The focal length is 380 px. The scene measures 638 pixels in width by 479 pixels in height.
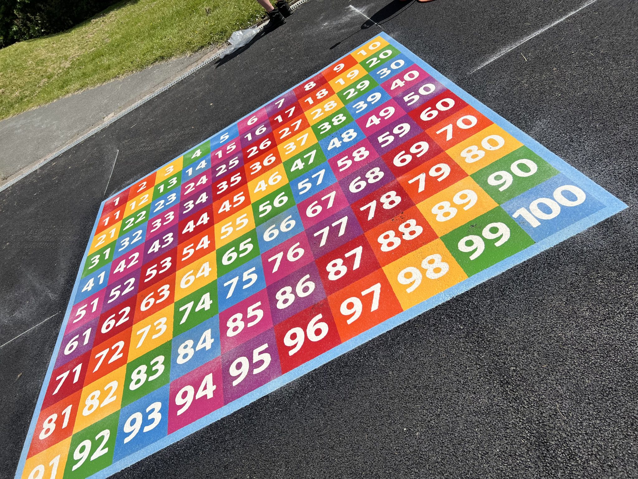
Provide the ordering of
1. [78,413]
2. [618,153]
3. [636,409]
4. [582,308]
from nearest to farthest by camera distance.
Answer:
1. [636,409]
2. [582,308]
3. [618,153]
4. [78,413]

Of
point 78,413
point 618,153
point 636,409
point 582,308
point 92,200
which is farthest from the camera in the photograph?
point 92,200

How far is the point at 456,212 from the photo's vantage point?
3613 mm

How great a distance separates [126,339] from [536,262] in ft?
14.2

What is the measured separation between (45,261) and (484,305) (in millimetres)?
6572

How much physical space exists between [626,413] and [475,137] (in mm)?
2798

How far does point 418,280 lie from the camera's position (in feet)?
11.1

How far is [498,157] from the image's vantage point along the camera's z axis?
12.5ft

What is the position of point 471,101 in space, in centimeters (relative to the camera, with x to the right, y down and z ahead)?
(180, -163, 450)

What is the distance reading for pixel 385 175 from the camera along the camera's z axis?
14.0 feet

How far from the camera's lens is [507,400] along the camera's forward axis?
261cm

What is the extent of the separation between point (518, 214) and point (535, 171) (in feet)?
1.77

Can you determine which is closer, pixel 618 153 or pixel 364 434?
pixel 364 434

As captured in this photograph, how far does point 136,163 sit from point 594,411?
7.46m

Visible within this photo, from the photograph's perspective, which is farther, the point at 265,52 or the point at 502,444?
the point at 265,52

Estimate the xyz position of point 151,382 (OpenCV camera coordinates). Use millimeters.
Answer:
(-1717, 1464, 3898)

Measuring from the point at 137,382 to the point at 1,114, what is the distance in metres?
11.5

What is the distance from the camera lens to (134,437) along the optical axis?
11.8 ft

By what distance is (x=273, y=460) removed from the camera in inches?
118

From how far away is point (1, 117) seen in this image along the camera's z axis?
10984 mm

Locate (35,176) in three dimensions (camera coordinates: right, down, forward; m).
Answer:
(-6.20, -1.39, 8.33)

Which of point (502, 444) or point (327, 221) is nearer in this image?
point (502, 444)

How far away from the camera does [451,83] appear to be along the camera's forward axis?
191 inches
